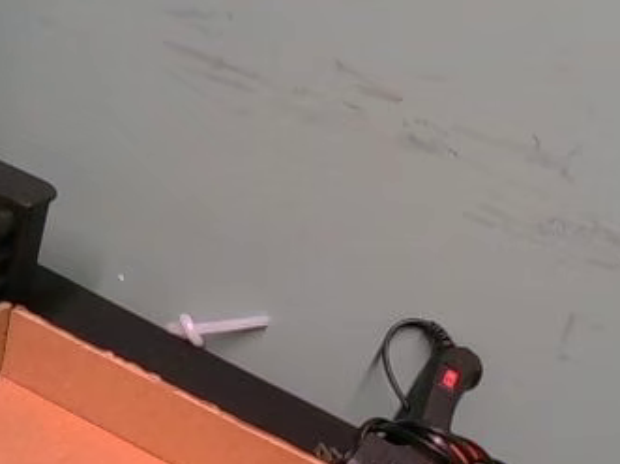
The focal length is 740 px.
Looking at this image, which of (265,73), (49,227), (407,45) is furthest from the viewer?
(49,227)

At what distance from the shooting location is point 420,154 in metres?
0.385

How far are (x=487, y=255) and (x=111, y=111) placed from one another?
0.232 m

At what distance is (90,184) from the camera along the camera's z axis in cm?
46.3

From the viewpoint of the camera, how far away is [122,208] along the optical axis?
46.0 centimetres

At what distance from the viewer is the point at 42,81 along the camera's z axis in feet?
1.501

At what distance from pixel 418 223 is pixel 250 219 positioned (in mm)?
99

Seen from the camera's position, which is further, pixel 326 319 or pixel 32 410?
pixel 326 319

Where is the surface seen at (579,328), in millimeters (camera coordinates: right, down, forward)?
(141, 50, 376)

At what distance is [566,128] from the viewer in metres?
0.357

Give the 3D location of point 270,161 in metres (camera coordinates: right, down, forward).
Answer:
(-0.021, -0.038, 0.416)

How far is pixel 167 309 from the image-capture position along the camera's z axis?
466 millimetres

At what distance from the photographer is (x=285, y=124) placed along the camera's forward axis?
16.07 inches

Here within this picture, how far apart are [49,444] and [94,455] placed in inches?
0.81

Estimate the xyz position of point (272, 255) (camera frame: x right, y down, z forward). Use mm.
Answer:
(-21, 14, 430)

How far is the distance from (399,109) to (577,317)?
0.141 meters

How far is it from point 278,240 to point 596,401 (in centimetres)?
19.7

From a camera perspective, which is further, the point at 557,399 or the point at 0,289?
the point at 557,399

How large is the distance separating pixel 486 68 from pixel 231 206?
161mm

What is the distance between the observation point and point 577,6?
1.128 ft

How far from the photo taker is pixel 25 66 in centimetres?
45.9

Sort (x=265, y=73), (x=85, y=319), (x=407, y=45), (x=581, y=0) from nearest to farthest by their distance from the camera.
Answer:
1. (x=581, y=0)
2. (x=407, y=45)
3. (x=265, y=73)
4. (x=85, y=319)

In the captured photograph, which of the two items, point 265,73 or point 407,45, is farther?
point 265,73
